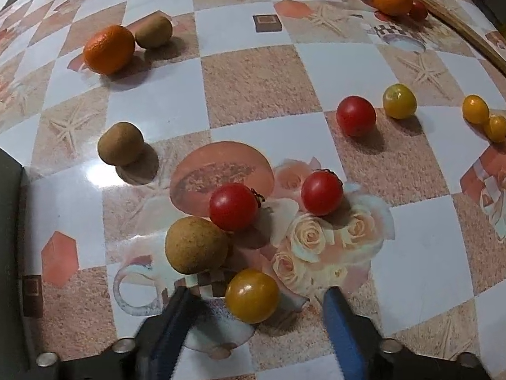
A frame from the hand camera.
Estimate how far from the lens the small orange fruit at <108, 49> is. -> 5.4 in
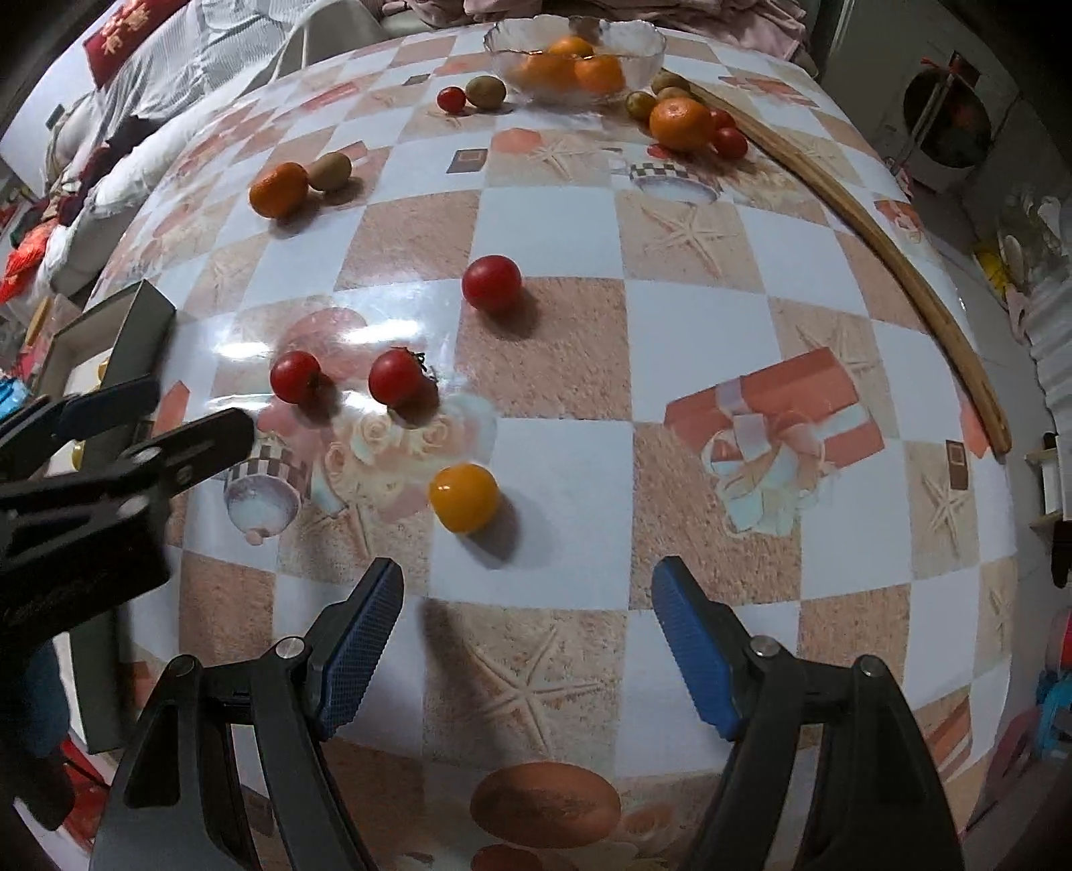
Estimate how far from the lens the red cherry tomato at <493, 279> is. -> 5.5 in
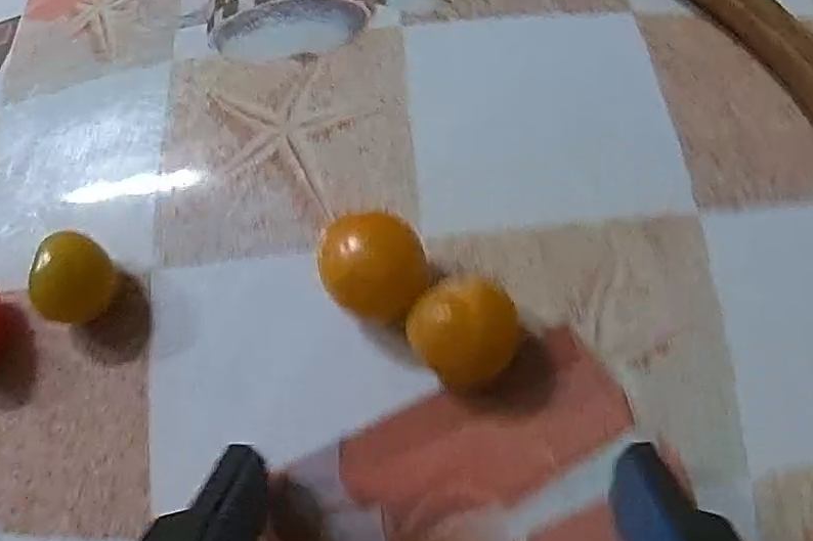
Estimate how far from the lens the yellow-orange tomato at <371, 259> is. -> 4.8 in
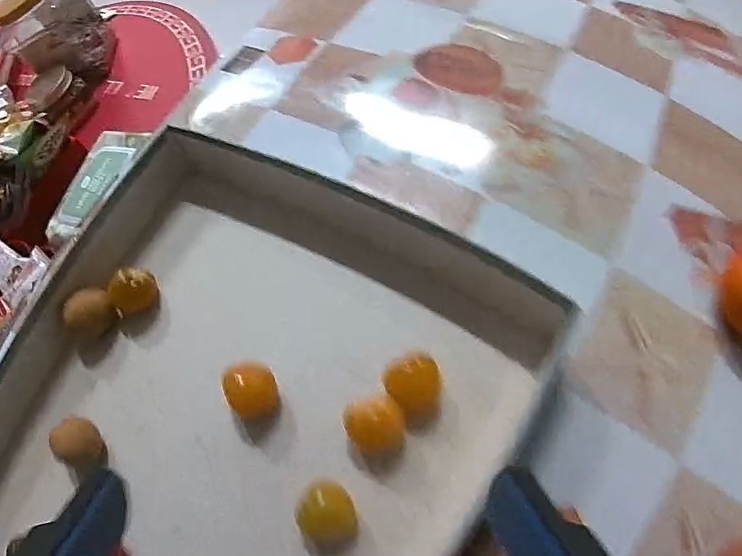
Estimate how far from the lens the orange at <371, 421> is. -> 7.0 in
